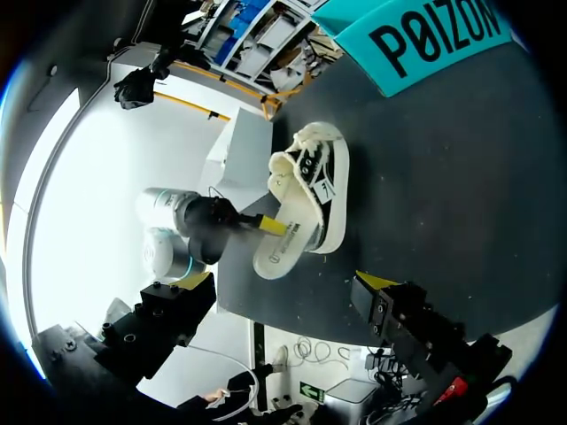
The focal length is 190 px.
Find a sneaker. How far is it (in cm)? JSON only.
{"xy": [317, 161], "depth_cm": 29.2}
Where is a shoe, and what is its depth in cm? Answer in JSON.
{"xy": [278, 363], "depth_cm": 126.6}
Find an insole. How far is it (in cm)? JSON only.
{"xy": [278, 252], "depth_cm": 27.2}
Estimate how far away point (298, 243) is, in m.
0.27
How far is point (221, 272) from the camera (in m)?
0.70
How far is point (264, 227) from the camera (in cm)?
27.6
